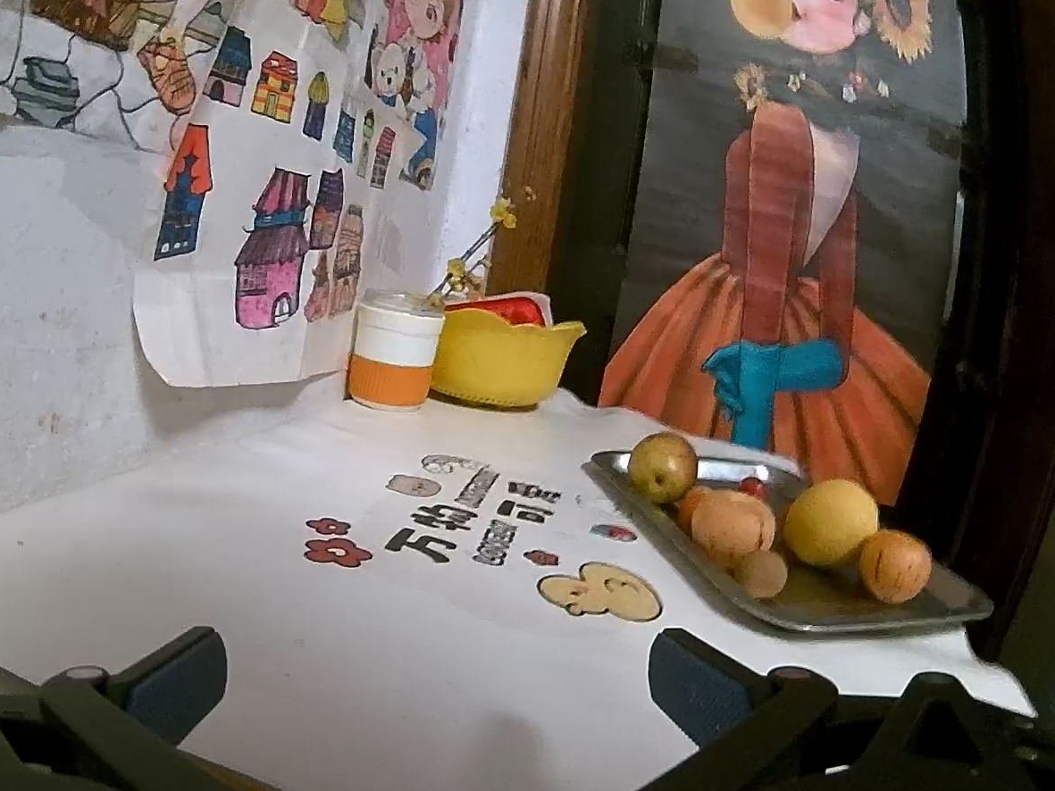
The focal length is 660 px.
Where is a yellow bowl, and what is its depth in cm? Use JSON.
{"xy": [488, 359], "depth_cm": 66.4}
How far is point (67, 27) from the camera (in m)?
0.207
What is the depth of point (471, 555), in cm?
32.5
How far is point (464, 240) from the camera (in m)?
0.847
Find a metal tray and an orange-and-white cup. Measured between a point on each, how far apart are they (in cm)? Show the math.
Metal tray: at (831, 593), depth ≈ 33.9 cm
Orange-and-white cup: at (398, 330), depth ≈ 59.8 cm
Offset across the image ≈ 33.6 cm
Depth offset = 59.8 - 33.9 = 25.9 cm
Total distance = sqrt(offset across the image^2 + depth offset^2) = sqrt(33.6^2 + 25.9^2) = 42.4 cm
